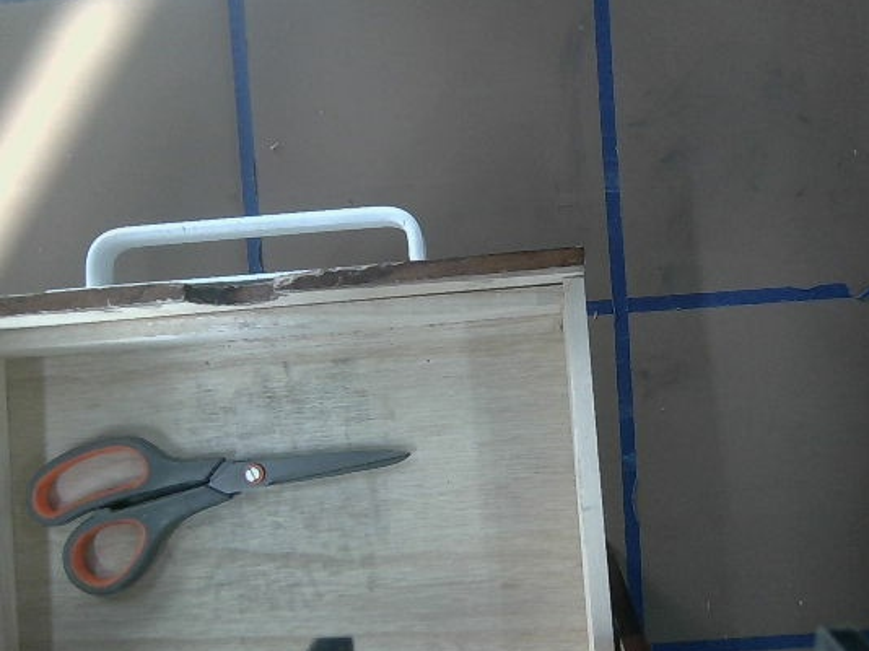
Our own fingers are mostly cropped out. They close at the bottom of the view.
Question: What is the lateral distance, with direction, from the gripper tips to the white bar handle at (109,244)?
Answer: 21.3 centimeters left.

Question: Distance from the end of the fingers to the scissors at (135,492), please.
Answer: 30.8 centimeters.

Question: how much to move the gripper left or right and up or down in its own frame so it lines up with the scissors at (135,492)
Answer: 21.2 centimeters left, then 2.6 centimeters down.

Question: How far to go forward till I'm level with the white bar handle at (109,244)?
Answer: 21.1 centimeters.

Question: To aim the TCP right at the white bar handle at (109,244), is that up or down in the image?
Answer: Up.

